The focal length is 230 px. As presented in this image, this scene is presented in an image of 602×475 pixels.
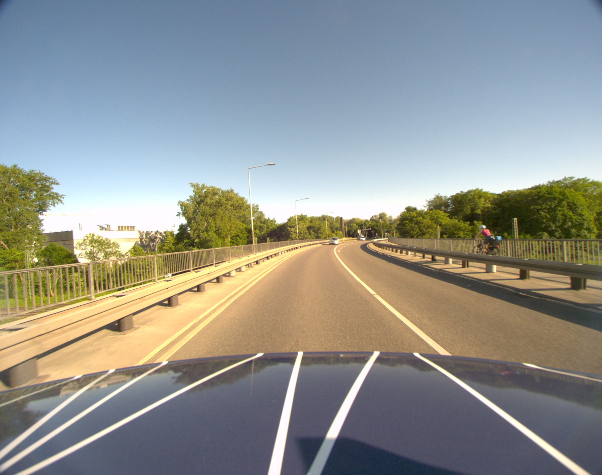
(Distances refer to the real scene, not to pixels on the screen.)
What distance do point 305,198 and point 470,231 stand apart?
185ft

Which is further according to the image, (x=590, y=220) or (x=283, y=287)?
(x=590, y=220)

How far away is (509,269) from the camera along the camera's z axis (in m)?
6.87

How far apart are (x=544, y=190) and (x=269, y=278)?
92.9m

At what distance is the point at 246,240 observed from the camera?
73211 millimetres

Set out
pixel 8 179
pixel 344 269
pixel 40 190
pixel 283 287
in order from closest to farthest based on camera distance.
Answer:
1. pixel 283 287
2. pixel 344 269
3. pixel 8 179
4. pixel 40 190

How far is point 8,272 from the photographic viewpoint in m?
53.7

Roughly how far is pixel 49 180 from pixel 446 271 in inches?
4199

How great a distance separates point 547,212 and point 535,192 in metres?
7.26

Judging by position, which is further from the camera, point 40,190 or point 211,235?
point 40,190

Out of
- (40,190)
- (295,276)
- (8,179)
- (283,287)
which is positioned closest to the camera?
(283,287)

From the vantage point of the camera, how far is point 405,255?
1700cm

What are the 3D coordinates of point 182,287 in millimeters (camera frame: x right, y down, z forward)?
(-2542, 1071, 4798)

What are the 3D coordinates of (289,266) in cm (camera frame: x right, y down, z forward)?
(-71, 170, 1336)

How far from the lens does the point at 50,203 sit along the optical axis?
72343 millimetres

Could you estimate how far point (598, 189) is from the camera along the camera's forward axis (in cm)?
6950

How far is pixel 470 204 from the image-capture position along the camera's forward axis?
77.4m

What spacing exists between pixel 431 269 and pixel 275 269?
7685 mm

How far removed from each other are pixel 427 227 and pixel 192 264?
7287 cm

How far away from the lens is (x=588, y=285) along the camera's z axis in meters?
4.88

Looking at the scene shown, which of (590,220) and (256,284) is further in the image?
(590,220)

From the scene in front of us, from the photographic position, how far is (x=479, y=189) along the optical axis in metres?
79.1

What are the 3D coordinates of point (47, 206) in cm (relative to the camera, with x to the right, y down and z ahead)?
(-8129, -998, 7192)
